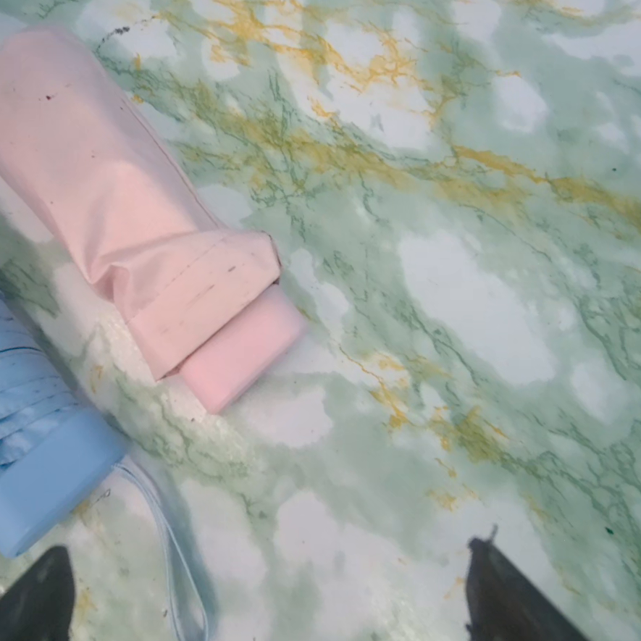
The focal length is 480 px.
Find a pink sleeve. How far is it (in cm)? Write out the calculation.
Position in the image: (53, 122)
Edge pixels: (1, 49), (263, 369)
Apparent span = √((263 − 1)² + (369 − 49)²) = 414 px
Actual span ≈ 17.4 cm
Distance = focal length × actual span ÷ apparent span = 480 × 17.4 ÷ 414 = 20.2 cm
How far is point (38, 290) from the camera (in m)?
0.230
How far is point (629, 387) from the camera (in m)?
0.219
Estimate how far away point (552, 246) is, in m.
0.236
